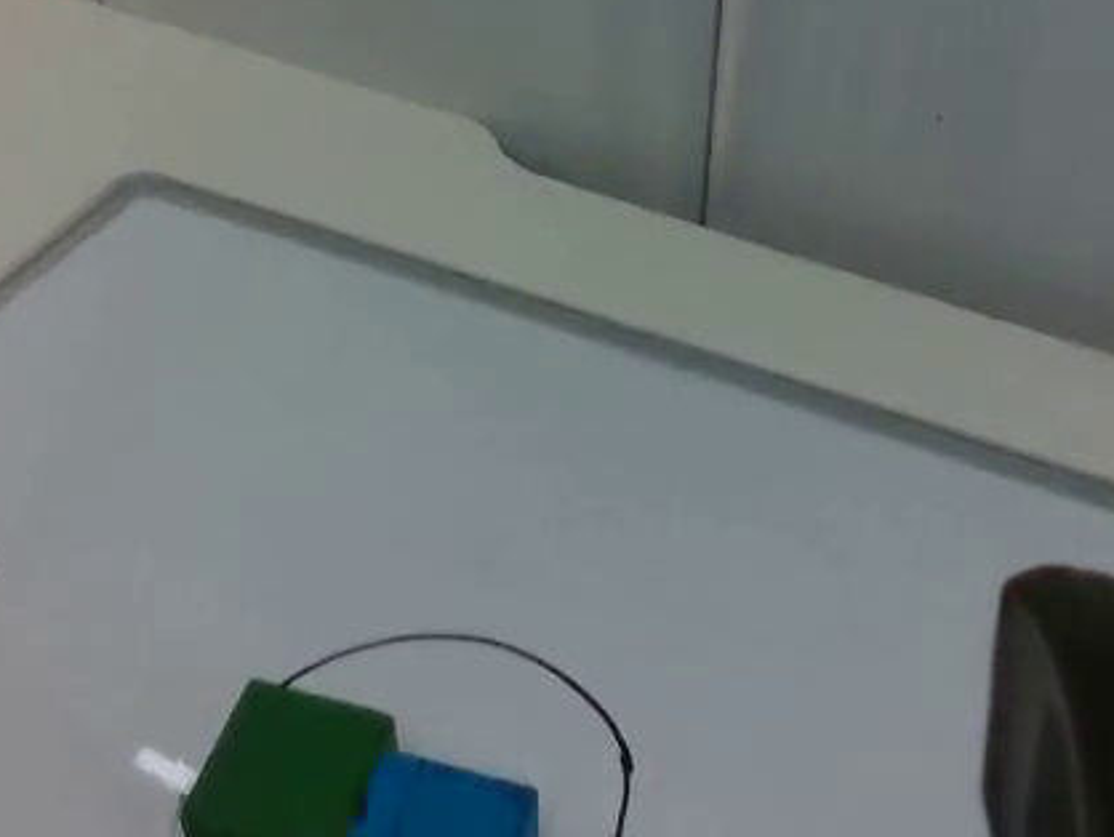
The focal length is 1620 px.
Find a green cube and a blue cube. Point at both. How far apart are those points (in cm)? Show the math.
Green cube: pixel (291, 763), depth: about 47.9 cm
Blue cube: pixel (417, 798), depth: about 46.8 cm
Offset in the image plane: about 3.8 cm
Depth offset = 47.9 - 46.8 = 1.1 cm
Total distance = sqrt(offset in the image plane^2 + depth offset^2) = sqrt(3.8^2 + 1.1^2) = 4.0 cm
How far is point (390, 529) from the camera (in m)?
0.618
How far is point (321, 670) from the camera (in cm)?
56.7
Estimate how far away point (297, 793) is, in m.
0.471
